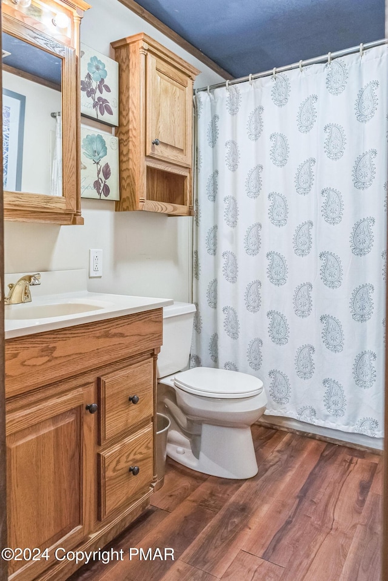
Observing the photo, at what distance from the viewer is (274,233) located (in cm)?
240

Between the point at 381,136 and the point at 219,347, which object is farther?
the point at 219,347

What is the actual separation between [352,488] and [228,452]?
0.57 meters

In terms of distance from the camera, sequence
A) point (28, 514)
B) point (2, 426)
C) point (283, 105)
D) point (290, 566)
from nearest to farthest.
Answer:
point (2, 426)
point (28, 514)
point (290, 566)
point (283, 105)

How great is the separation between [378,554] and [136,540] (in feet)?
2.80

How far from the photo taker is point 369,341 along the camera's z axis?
7.13 ft

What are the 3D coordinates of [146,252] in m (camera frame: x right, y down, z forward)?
(-0.26, -0.21, 2.31)

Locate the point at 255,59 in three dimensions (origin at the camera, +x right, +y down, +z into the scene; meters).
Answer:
(0.39, -1.45, 2.68)

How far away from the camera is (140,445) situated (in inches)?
62.5

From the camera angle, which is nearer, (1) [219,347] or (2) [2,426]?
(2) [2,426]

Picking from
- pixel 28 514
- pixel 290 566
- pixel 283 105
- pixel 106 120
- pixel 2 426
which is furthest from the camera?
pixel 283 105

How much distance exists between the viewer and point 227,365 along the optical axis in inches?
103

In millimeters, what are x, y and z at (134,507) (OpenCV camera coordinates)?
(-218, 795, 1560)

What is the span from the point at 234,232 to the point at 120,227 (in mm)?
748

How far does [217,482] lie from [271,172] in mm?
1639

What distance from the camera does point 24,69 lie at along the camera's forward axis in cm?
150

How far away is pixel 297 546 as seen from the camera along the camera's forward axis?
1520 mm

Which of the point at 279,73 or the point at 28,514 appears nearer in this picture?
the point at 28,514

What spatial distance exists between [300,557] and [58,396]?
3.27 ft

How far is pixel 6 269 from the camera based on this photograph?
1.59 meters

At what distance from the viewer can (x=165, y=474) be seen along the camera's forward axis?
2027mm

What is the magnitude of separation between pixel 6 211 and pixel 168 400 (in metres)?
1.24

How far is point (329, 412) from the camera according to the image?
2.32 meters
